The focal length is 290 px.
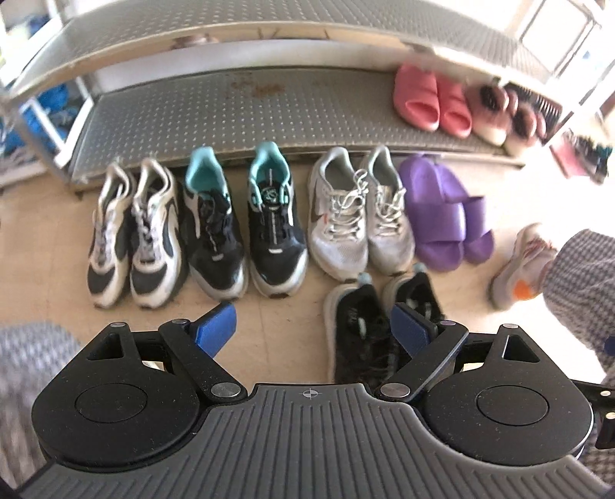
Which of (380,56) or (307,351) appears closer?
(307,351)

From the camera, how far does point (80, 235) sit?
447 mm

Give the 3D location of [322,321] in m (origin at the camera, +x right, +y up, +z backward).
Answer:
(0.015, -0.130, -0.463)

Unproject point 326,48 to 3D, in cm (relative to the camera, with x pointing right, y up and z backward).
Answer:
(3.2, 48.8, -60.3)

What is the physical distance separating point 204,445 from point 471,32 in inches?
27.33

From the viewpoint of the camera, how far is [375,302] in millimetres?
393

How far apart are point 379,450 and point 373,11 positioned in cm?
52.3

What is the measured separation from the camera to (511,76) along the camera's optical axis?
14.55 inches

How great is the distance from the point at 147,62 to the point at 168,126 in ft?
0.72

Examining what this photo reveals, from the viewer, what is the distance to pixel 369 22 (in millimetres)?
326

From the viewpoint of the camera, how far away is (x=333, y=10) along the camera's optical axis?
0.33m

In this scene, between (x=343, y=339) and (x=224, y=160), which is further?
(x=224, y=160)

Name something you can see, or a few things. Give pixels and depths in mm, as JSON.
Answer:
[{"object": "metal shoe rack", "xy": [238, 107], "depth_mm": 557}]

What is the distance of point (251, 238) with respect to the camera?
44.5cm

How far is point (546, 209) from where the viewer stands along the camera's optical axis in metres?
0.68

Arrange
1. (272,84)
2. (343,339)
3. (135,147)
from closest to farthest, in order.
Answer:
(343,339), (135,147), (272,84)

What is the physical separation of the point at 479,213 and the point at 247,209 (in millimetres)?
452

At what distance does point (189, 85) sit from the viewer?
0.57 m
